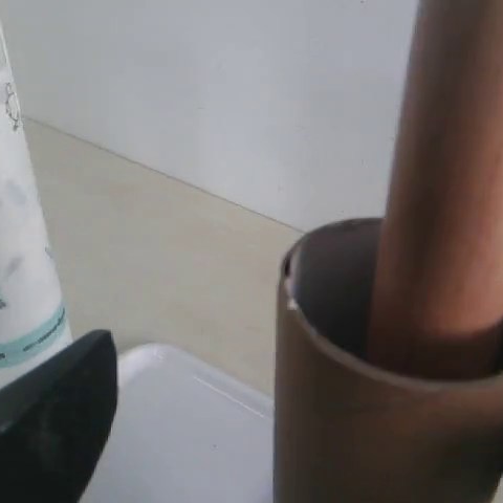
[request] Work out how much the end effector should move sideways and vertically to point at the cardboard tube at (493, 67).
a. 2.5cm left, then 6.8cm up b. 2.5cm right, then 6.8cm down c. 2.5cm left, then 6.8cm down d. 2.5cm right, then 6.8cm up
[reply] d.
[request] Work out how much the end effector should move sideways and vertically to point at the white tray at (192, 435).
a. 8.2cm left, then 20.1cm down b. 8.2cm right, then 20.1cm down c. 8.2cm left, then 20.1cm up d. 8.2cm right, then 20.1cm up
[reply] a.
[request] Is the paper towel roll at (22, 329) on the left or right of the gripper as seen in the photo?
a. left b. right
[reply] a.
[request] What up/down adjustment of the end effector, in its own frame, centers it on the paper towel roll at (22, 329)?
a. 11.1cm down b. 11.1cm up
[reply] a.
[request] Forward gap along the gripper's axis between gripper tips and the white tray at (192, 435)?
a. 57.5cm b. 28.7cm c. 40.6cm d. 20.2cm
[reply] d.
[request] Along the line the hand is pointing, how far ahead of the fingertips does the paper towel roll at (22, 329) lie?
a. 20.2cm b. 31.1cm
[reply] a.
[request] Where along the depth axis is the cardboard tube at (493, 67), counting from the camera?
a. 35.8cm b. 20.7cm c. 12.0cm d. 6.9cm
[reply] d.
